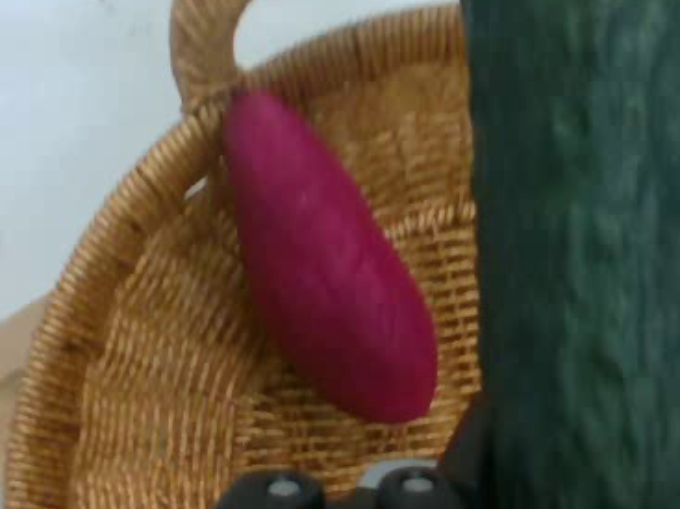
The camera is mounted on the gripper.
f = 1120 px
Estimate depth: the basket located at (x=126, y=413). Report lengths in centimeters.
36.6
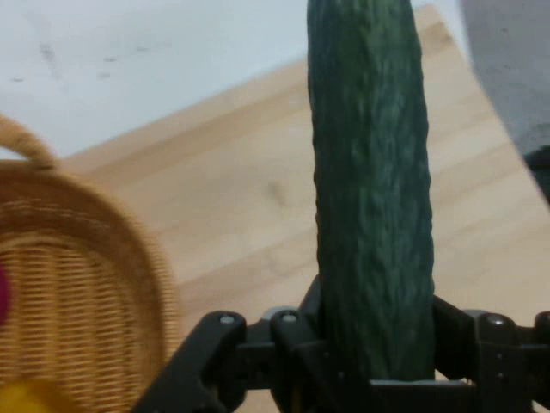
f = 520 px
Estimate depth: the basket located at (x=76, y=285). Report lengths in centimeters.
40.4
